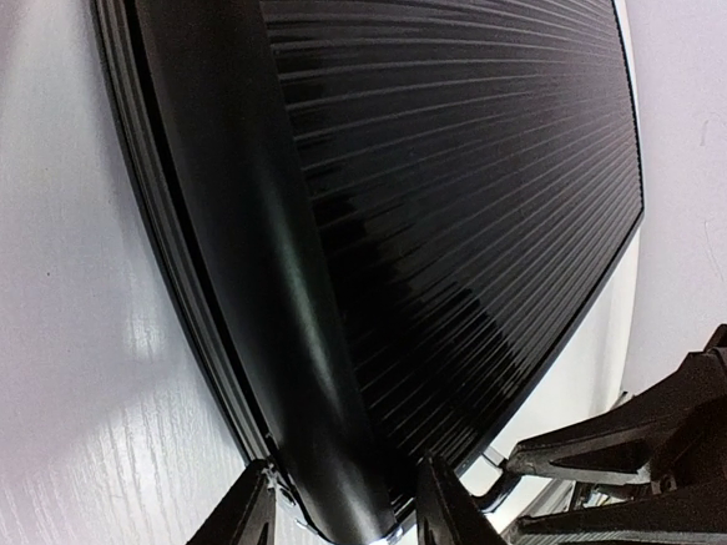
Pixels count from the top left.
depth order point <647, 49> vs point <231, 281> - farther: point <647, 49>
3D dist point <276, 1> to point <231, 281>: 0.054 m
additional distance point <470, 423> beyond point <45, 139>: 0.032 m
